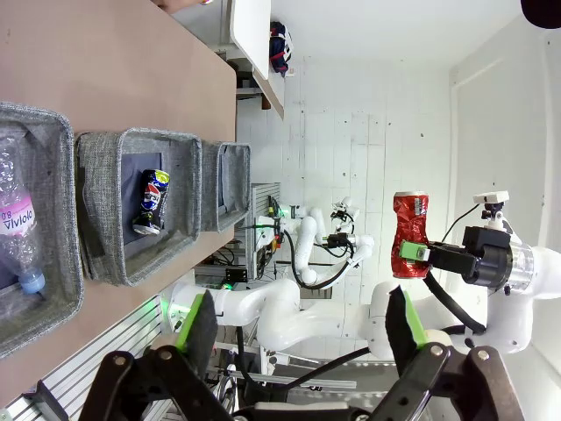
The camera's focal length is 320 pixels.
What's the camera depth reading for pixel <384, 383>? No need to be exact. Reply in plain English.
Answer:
Its depth is about 11 ft.
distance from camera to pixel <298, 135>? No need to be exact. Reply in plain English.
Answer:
Estimated at 11 ft.
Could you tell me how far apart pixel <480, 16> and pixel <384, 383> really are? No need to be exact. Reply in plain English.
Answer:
It's about 13 ft.
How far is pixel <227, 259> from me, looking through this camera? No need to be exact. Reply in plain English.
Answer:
I'd say 8 ft.
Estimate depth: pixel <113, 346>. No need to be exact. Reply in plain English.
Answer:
It's about 2 ft away.
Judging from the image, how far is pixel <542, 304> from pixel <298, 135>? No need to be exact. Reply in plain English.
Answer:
My estimate is 9 ft.
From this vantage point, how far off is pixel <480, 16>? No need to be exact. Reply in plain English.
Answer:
Close to 6 ft.
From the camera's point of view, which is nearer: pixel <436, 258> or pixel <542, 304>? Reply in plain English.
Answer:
Pixel <436, 258>.
